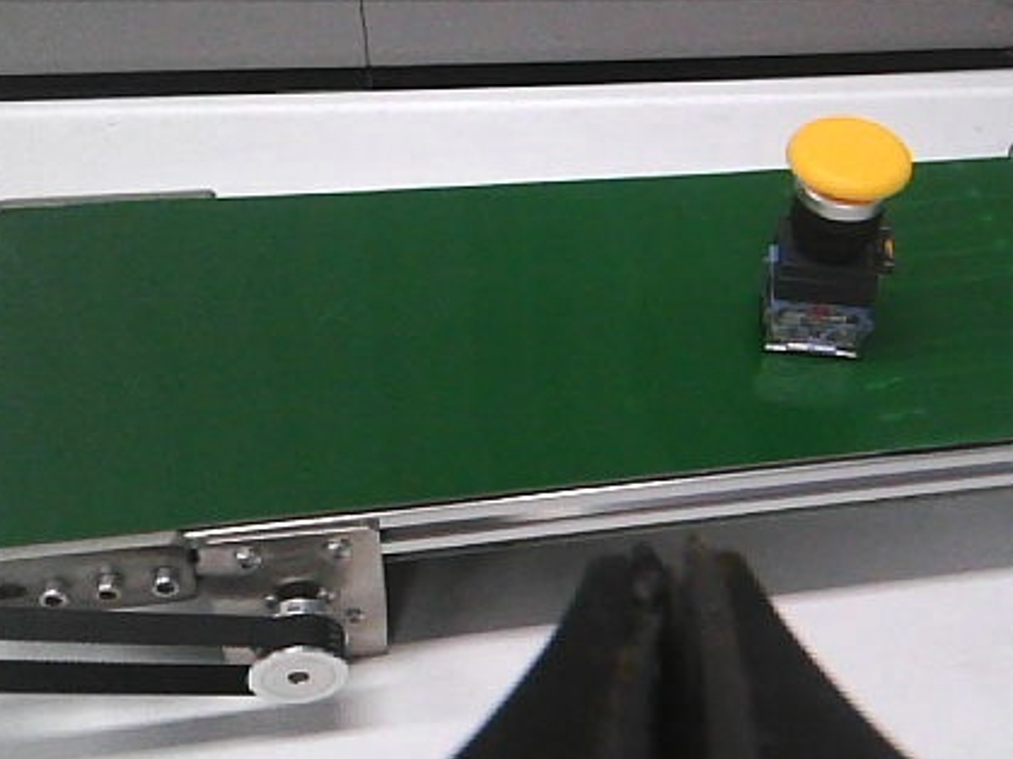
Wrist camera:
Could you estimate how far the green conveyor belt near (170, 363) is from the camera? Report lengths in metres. Around 0.37 metres
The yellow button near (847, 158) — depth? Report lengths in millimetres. Around 357 millimetres
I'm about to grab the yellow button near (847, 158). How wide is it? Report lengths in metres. Around 0.04 metres
